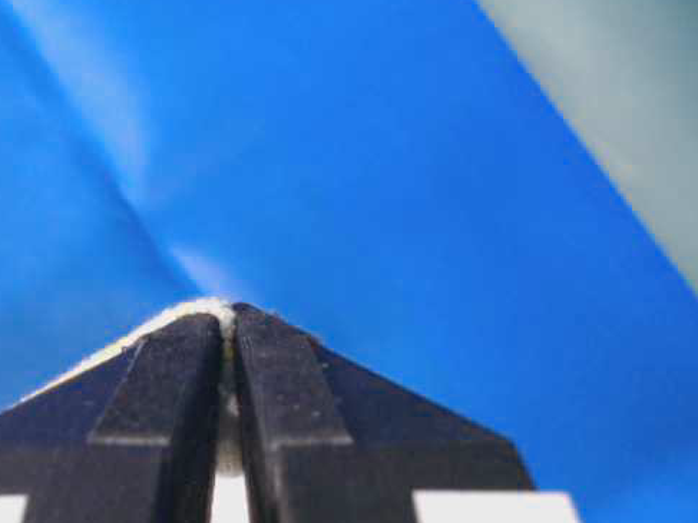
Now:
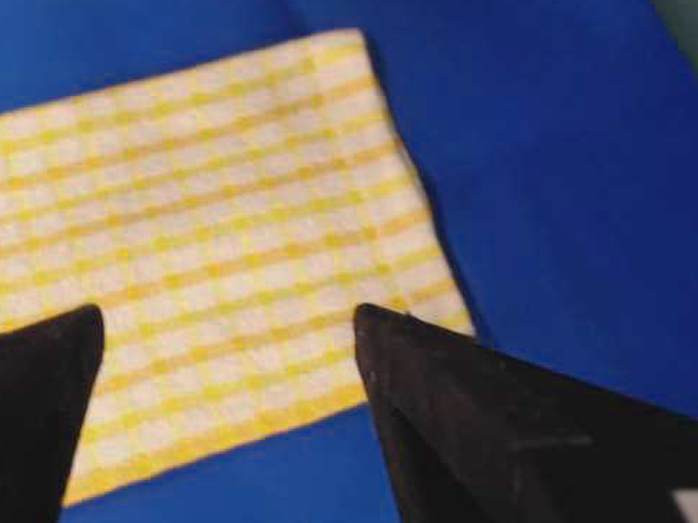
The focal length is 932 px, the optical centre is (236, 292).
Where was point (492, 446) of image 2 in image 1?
on the gripper
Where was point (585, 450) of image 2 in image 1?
on the gripper
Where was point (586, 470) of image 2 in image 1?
on the gripper
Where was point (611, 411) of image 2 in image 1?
on the gripper
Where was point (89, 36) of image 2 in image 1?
out of view
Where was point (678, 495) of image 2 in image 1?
on the gripper
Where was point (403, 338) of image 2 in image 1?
on the gripper
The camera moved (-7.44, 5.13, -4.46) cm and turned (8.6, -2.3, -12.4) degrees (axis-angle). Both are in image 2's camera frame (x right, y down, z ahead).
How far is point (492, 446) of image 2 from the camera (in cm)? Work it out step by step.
Same point in image 1: it moves with the camera, so can't triangulate
Depth by eye ~ 9.4 cm
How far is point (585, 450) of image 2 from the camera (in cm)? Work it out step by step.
Same point in image 1: it moves with the camera, so can't triangulate
Depth by eye ~ 8.7 cm
